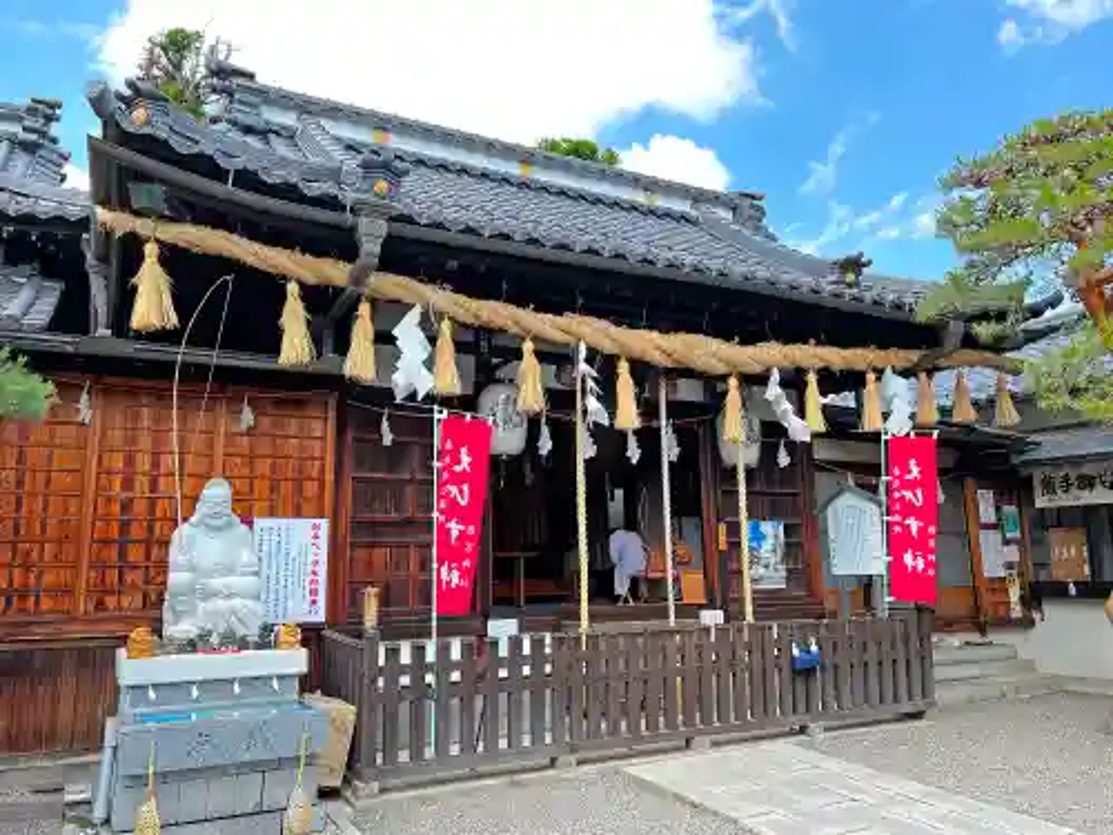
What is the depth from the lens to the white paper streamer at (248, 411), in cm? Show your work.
Opposite edges: (245, 395), (247, 430)
True size across the view ≈ 30.3 cm
Size in the image = √((247 − 245)² + (430 − 395)²) = 35 px
Focal length ≈ 810 px
Depth = focal length × true size / size in the image = 810 × 30.3 / 35 = 701.2 cm
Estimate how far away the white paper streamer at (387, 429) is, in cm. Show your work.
Opposite edges: (384, 409), (389, 446)
True size across the view ≈ 35.1 cm
Size in the image = √((389 − 384)² + (446 − 409)²) = 37 px
Depth = focal length × true size / size in the image = 810 × 35.1 / 37 = 768.4 cm
